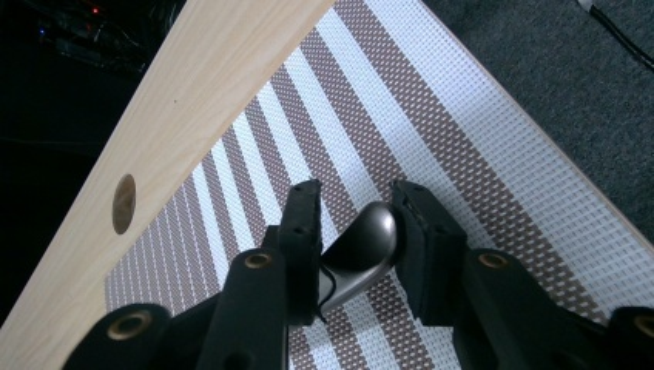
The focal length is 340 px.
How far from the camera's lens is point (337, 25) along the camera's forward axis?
143 mm

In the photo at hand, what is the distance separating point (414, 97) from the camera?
11.5 centimetres

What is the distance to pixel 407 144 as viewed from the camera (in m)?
0.114

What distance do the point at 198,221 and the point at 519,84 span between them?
2.381 feet

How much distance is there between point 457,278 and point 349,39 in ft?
0.344

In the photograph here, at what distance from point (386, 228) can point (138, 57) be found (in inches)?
75.85

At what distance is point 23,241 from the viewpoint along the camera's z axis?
1.257 meters

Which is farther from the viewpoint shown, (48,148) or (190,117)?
(48,148)

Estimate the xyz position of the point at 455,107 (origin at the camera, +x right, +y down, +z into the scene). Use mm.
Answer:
(41, -24, 105)

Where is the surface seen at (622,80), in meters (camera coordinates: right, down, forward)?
(0.522, -0.183, 0.587)

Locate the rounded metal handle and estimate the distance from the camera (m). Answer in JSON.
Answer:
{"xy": [363, 250], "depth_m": 0.089}

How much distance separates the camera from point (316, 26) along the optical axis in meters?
0.151

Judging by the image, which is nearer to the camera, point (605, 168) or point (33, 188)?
point (605, 168)

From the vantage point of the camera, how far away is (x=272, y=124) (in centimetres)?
16.2

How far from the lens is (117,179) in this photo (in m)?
0.288

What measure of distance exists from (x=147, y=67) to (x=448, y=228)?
1913 millimetres

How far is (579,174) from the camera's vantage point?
83 mm

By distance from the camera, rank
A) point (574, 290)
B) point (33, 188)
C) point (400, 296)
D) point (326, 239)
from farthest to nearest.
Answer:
point (33, 188), point (326, 239), point (400, 296), point (574, 290)
